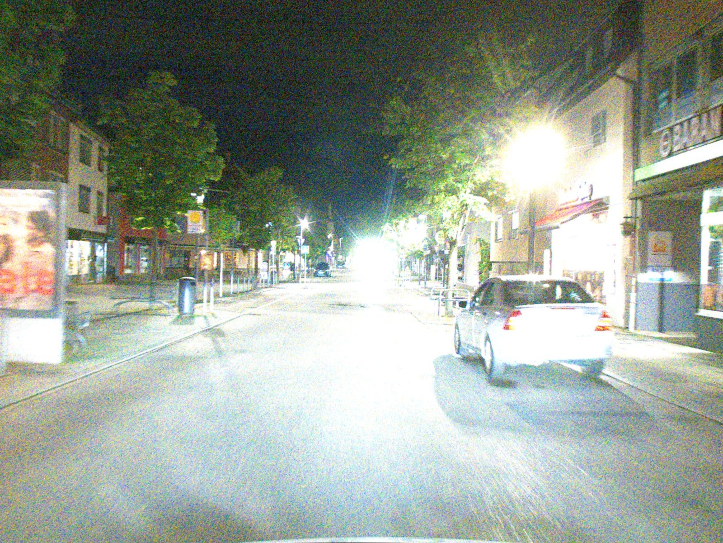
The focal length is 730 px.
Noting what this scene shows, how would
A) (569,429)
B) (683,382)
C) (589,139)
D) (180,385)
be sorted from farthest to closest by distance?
(589,139) → (683,382) → (180,385) → (569,429)

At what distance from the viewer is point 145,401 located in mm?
8125

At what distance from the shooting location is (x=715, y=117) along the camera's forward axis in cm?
1493

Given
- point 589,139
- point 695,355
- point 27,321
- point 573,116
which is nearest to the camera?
point 27,321

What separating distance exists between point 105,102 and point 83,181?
71.5 ft

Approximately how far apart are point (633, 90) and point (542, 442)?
15.8m

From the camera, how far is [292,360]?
38.9 feet

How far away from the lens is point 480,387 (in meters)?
9.54

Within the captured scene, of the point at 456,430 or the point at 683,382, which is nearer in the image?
the point at 456,430

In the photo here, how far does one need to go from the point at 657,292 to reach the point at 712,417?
11.9m

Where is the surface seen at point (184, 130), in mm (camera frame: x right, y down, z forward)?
(-5812, -4395, 23790)

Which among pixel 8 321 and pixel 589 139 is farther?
pixel 589 139

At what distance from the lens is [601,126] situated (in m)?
22.5

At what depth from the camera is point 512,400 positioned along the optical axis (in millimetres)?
8590

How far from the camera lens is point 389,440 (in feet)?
21.2

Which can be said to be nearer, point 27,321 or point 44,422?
point 44,422

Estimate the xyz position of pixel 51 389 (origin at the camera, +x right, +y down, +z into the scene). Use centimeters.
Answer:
(-377, 137, 882)

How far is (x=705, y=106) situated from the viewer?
15922mm

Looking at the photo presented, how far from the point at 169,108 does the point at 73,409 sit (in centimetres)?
1603

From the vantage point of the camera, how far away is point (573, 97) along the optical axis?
24264mm

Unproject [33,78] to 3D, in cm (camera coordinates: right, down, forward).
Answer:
(-544, -305, 1200)

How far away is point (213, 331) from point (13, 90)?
24.1ft

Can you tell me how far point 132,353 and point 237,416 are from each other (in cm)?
541
